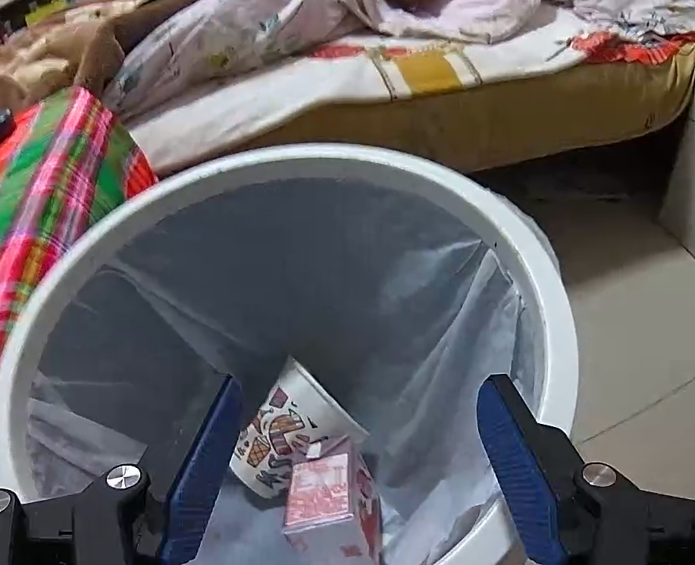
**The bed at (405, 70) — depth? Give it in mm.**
Somewhere near 608 mm.

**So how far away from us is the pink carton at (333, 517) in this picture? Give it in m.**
0.198 m or so.

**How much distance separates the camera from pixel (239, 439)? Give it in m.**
Roughly 0.272 m from the viewpoint.

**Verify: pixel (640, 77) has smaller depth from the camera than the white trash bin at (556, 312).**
No.

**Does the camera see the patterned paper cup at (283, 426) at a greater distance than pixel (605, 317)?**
No.

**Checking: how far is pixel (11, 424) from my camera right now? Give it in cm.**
It's roughly 14.6 cm from the lens.

